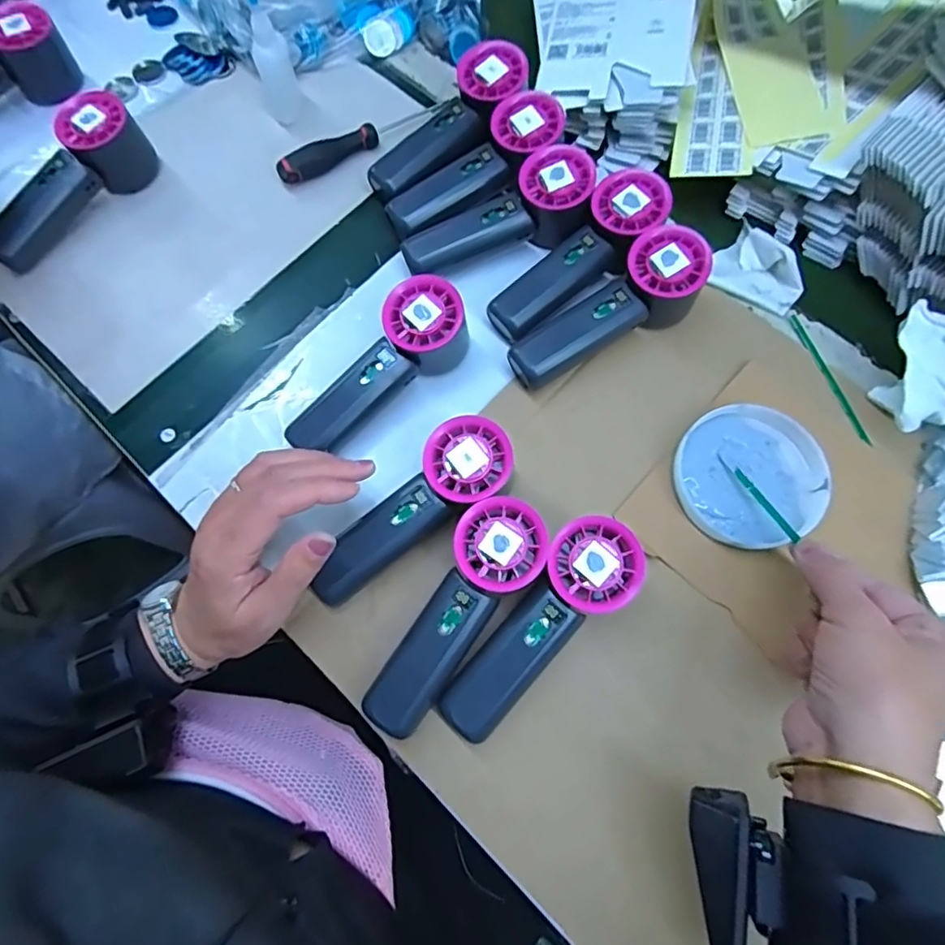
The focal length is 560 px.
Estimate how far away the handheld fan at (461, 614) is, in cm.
35.2
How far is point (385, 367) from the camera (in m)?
0.381
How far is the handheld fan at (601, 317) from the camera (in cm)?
41.3
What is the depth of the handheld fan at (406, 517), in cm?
37.3
